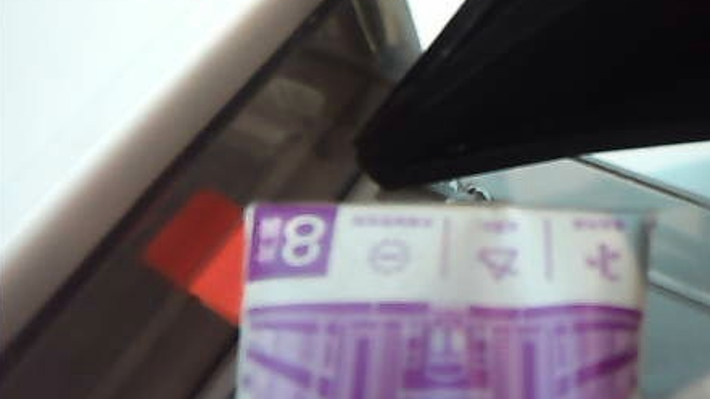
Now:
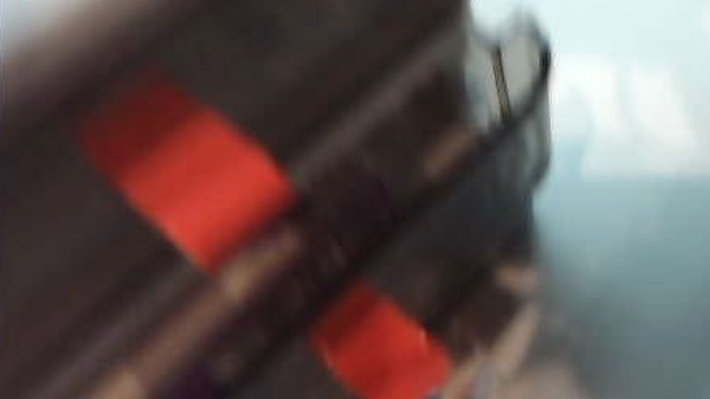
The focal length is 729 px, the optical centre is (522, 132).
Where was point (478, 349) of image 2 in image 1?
hidden
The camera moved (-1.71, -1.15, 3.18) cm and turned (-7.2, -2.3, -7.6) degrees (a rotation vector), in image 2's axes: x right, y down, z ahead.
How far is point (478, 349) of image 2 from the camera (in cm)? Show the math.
Same point in image 1: hidden, so can't triangulate
Depth ≈ 20.6 cm
